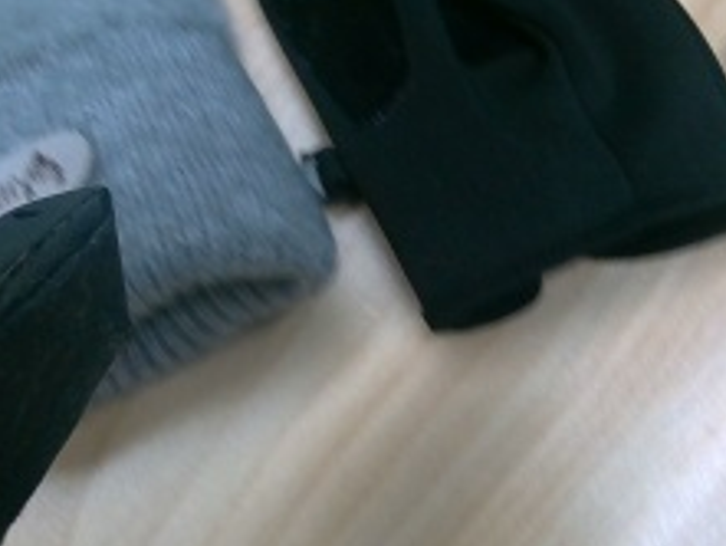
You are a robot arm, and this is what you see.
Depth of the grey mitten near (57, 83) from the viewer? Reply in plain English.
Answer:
The grey mitten near (57, 83) appears at a camera distance of 14.0 cm.
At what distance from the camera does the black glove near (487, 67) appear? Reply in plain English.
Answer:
The distance from the camera to the black glove near (487, 67) is 16.2 cm.
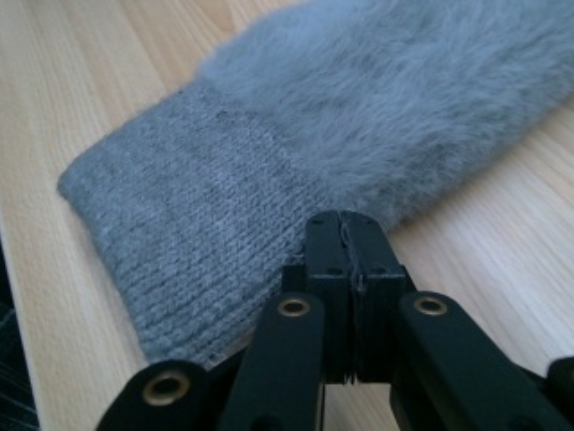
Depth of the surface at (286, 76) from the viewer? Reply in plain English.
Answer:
The surface at (286, 76) appears at a camera distance of 14.6 cm.
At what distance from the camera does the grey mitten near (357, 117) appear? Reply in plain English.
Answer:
The distance from the camera to the grey mitten near (357, 117) is 13.2 cm.
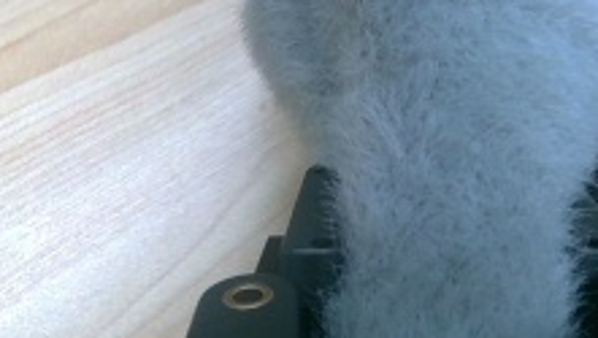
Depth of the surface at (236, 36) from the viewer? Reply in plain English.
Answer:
The surface at (236, 36) appears at a camera distance of 19.3 cm.
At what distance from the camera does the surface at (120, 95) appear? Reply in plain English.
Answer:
The distance from the camera to the surface at (120, 95) is 18.4 cm.
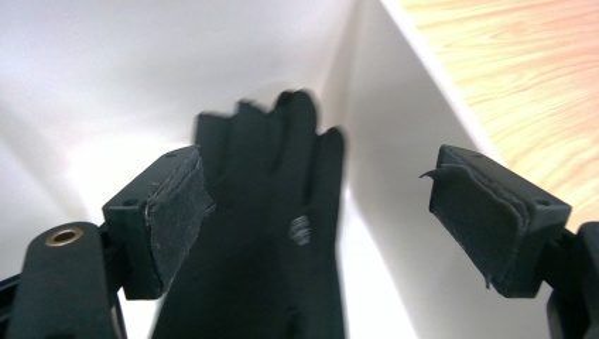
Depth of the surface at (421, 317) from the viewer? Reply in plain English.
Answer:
The surface at (421, 317) appears at a camera distance of 23.0 cm.
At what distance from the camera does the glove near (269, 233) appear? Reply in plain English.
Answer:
The distance from the camera to the glove near (269, 233) is 20.5 cm.
